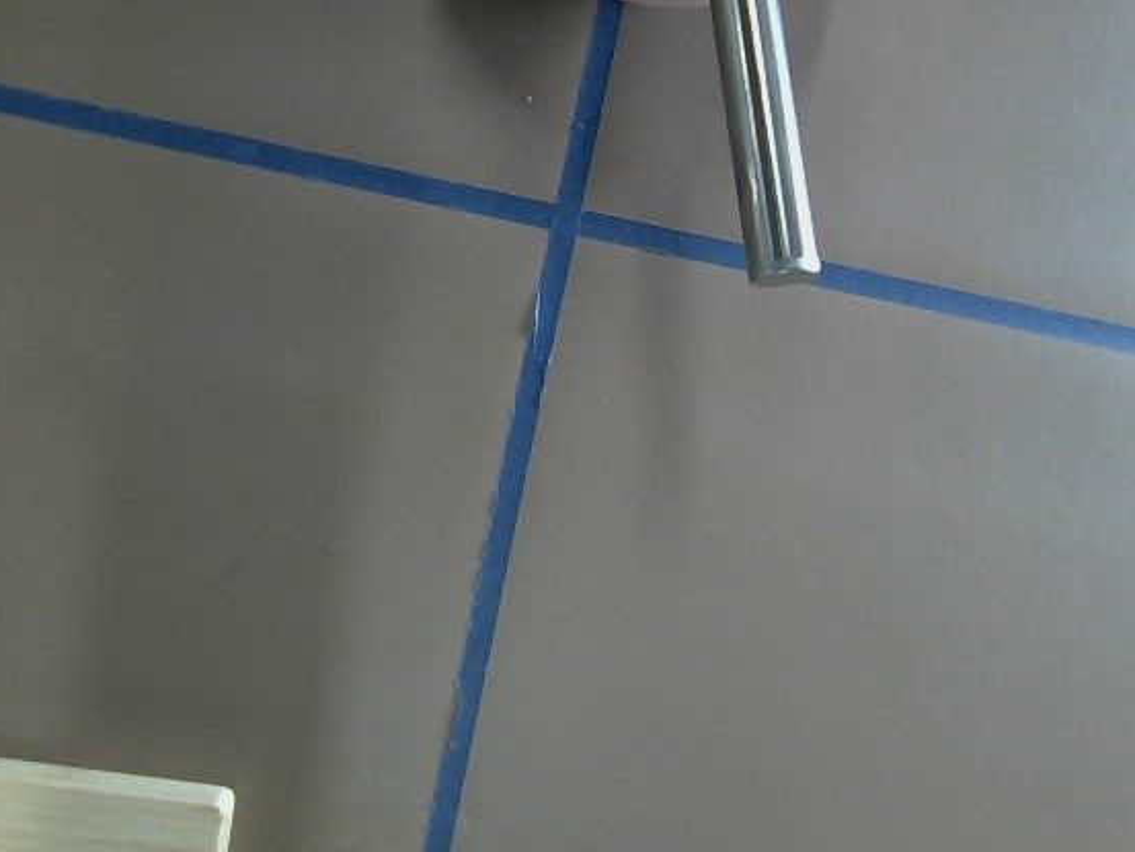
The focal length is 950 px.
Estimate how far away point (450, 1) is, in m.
0.351
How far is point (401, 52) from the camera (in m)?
0.349
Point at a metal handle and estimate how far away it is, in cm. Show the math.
Position in the image: (770, 185)
Edge pixels: (728, 116), (793, 107)
Span in the image = sqrt((793 - 728)**2 + (116 - 107)**2) = 66 px
Physical span ~ 1.7 cm
Distance from the camera = focal length * physical span / span in the image = 950 * 1.7 / 66 = 24.5 cm
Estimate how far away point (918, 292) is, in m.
0.368
